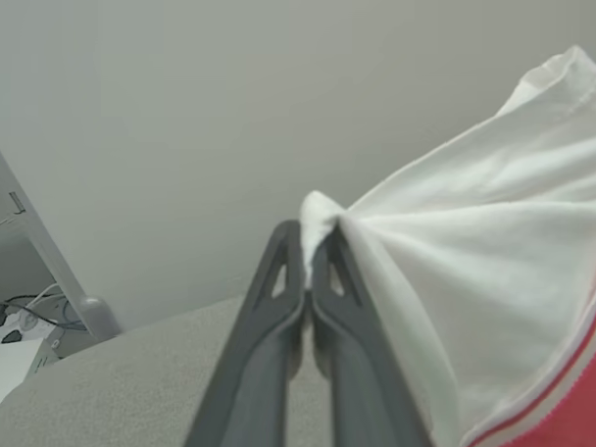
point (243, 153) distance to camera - 26 inches
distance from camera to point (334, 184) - 28 inches
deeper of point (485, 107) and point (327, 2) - Point (485, 107)
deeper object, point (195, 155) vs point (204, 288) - Point (204, 288)
